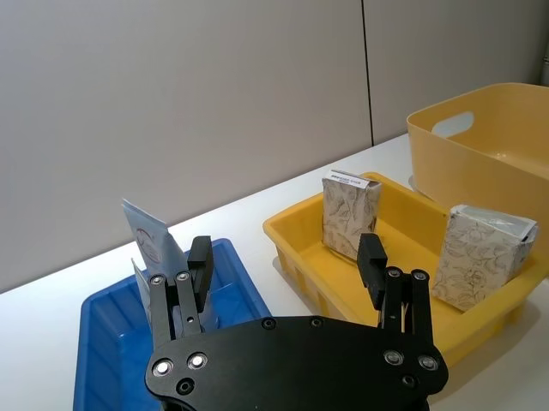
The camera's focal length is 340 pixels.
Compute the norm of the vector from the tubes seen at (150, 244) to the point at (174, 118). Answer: I'd say 28.0 centimetres.
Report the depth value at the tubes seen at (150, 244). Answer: Looks like 30.6 centimetres.
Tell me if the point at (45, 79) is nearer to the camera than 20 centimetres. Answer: Nope.
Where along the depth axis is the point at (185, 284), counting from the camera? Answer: Roughly 15.1 centimetres from the viewpoint.
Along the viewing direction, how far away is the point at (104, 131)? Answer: It's 48.4 centimetres away.
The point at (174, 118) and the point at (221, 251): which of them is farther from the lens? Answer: Probably the point at (174, 118).
